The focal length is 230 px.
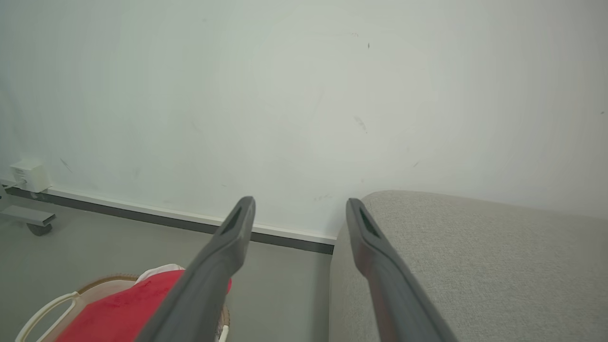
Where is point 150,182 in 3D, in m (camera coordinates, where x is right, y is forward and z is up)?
(-0.477, 0.721, 0.021)

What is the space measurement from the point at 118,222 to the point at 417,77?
0.99 metres

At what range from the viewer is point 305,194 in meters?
0.67

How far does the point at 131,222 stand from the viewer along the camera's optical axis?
0.79 m

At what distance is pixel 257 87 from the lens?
547 mm

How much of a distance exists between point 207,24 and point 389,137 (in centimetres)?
48.4

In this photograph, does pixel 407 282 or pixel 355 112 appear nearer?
pixel 407 282

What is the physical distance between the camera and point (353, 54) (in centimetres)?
49.0

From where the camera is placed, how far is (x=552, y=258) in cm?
29.2

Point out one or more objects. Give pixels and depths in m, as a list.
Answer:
- seat (474,256): 0.300 m
- clothing (123,304): 0.402 m

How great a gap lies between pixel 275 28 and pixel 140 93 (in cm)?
38.8

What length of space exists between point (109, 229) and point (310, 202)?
672 millimetres

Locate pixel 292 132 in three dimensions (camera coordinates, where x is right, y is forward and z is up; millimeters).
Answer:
(-26, 590, 143)

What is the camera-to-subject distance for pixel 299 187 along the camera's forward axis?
665 mm

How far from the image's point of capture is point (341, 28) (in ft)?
1.54

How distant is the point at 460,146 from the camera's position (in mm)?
552

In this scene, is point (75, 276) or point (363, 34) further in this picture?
point (75, 276)

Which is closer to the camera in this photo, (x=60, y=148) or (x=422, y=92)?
(x=422, y=92)
